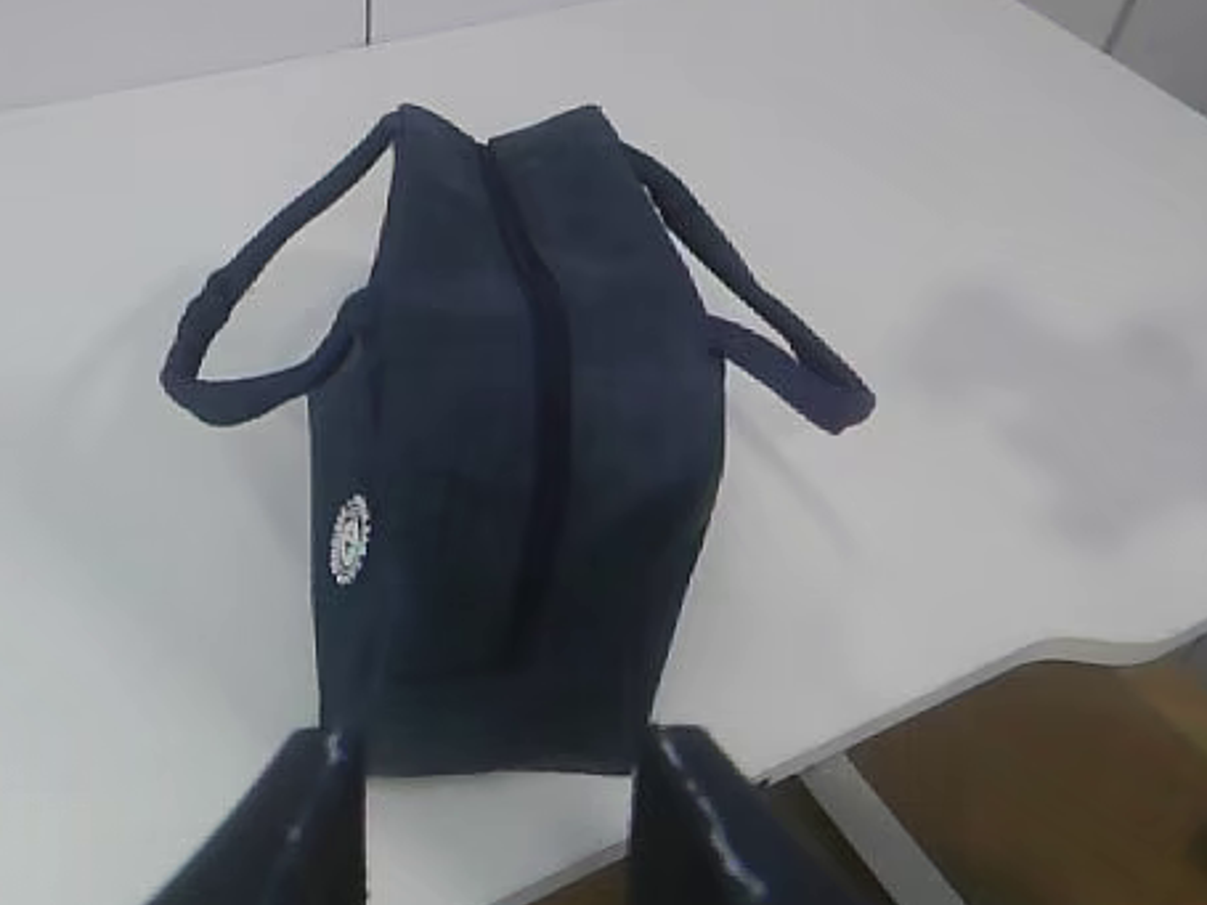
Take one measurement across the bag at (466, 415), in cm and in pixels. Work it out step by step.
Actual size ≈ 21.6 cm
Edge pixels: (282, 215), (670, 636)
Apparent size = √((670 - 282)² + (636 - 215)²) = 573 px
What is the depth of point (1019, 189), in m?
0.822
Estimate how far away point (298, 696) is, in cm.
53.0
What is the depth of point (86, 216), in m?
0.728
